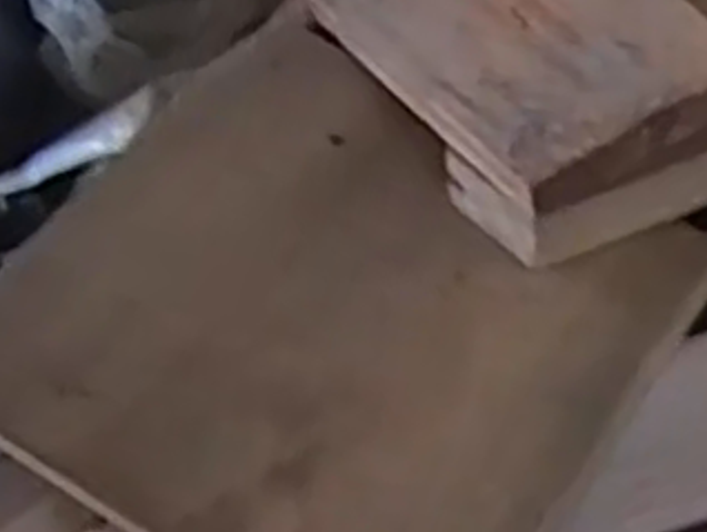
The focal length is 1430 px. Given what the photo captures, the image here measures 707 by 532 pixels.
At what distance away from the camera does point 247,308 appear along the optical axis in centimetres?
62.3

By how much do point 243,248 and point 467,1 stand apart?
159mm

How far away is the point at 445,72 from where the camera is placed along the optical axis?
24.99 inches

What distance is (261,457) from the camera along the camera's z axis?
0.579 m

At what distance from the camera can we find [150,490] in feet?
1.871

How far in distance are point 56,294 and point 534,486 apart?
0.739ft

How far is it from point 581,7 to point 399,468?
22.6 cm

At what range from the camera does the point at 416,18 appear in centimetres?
67.8

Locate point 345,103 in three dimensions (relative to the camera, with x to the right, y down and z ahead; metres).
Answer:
(-0.003, -0.076, 0.672)

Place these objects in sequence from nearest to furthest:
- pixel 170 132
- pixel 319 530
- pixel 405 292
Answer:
1. pixel 319 530
2. pixel 405 292
3. pixel 170 132

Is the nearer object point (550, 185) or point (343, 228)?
point (550, 185)

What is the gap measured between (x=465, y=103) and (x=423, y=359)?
0.367 ft

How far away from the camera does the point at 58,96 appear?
2.626 ft

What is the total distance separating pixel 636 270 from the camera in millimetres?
620

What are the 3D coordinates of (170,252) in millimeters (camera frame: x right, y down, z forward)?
(-81, -6, 641)

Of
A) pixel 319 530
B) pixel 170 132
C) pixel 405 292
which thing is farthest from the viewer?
pixel 170 132

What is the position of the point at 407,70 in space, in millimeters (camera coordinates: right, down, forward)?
(25, -89, 651)

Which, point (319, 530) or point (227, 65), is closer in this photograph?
point (319, 530)

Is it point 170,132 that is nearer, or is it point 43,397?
point 43,397

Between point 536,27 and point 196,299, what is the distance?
0.637 feet

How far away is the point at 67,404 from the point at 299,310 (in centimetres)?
10.3

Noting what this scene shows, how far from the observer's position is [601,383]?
0.584m

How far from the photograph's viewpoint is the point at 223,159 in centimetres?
66.5
